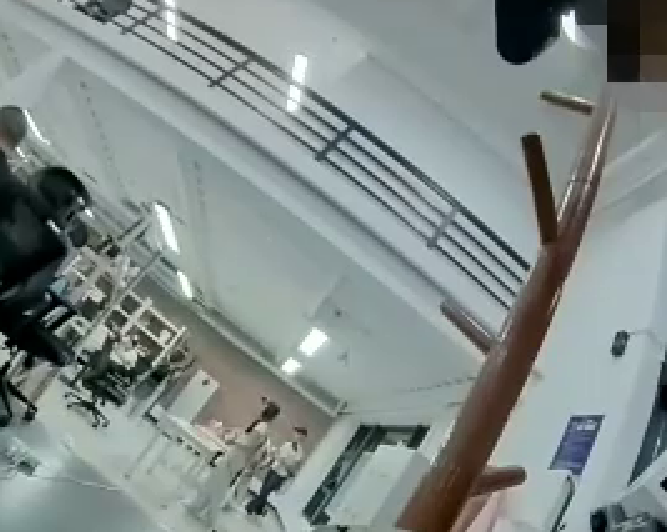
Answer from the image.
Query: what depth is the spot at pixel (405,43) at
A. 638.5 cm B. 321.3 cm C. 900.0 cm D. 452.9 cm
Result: D
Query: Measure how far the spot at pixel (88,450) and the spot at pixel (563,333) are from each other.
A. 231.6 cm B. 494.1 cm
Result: B
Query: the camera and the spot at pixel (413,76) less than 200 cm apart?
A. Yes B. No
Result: B
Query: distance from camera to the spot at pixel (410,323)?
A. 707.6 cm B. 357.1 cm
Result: B
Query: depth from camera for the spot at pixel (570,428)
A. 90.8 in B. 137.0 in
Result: A
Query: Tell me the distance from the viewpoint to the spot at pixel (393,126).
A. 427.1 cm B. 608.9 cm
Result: A
